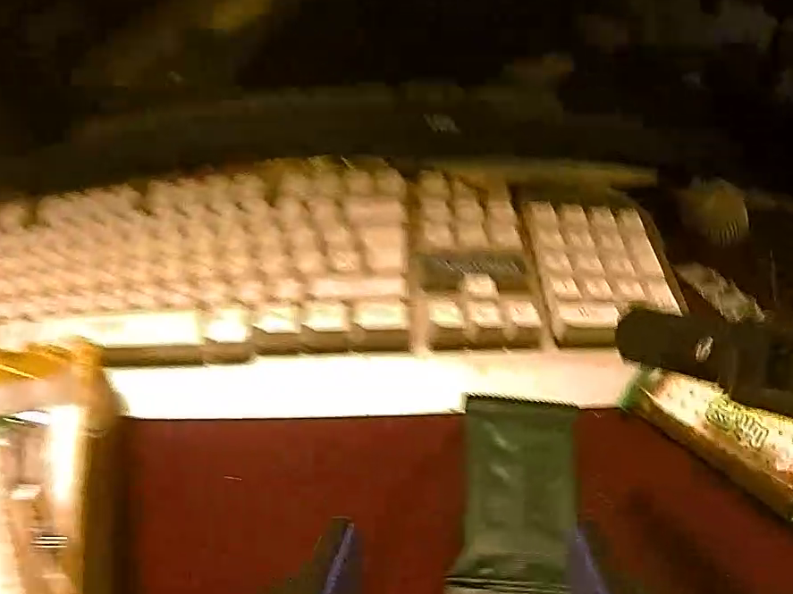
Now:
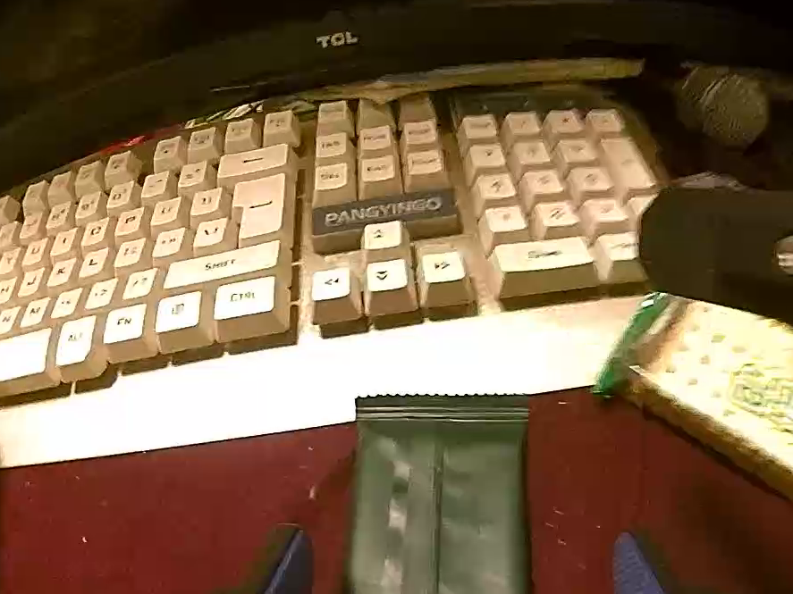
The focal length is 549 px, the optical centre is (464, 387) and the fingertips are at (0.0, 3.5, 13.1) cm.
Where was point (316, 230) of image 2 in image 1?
[428, 271]
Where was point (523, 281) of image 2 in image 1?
[576, 331]
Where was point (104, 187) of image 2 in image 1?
[233, 200]
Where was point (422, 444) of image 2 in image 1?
[511, 429]
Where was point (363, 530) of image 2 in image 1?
[473, 481]
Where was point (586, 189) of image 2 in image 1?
[616, 270]
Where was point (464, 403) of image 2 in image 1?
[538, 406]
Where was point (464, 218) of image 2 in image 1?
[534, 279]
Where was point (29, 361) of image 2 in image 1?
[177, 333]
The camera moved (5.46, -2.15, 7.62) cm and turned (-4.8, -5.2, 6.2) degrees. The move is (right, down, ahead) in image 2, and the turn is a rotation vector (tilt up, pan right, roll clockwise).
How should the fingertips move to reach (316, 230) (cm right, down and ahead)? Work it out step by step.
Match in image 1: (428, 271)
Lens distortion: small
With the camera's turn undone = (428, 271) rotated by (4.8, 5.2, -6.2) degrees = (463, 224)
Disparity in x = 463 − 316 = 147 px
Pixels from centre = 463 − 464 = -1 px
Depth = (focal length × move right − pixels from centre × move ahead) / disparity = (549 × 5.46 − (-1) × 7.62) / 147 = (2997.54 − (-7.62)) / 147 = 3005.16 / 147 = 20.4 cm
Right of the camera ≈ -5.8 cm
Down from the camera ≈ -6.2 cm
From the fingertips = (right, down, depth) − fingertips = (-5.8, -6.2, 20.4) − (0.0, 3.5, 13.1) = (-5.8, -9.7, 7.3) cm
Between the fingers? no
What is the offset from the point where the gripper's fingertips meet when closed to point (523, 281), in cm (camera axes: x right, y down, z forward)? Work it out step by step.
Match in image 1: (576, 331)
Lens distortion: small
With the camera's turn undone = (576, 331) rotated by (4.8, 5.2, -6.2) degrees = (621, 267)
Disparity in x = 621 − 523 = 98 px
Pixels from centre = 621 − 464 = 157 px
Depth = (focal length × move right − pixels from centre × move ahead) / disparity = (549 × 5.46 − 157 × 7.62) / 98 = (2997.54 − 1196.34) / 98 = 1801.2 / 98 = 18.4 cm
Right of the camera = (x − centre x) × depth / focal length = (523 − 464) × 18.4 / 549 = 2.0 cm
Down from the camera = (y − centre y) × depth / focal length = (281 − 387) × 18.4 / 549 = -3.6 cm
From the fingertips = (right, down, depth) − fingertips = (2.0, -3.6, 18.4) − (0.0, 3.5, 13.1) = (2.0, -7.1, 5.3) cm
Between the fingers? no
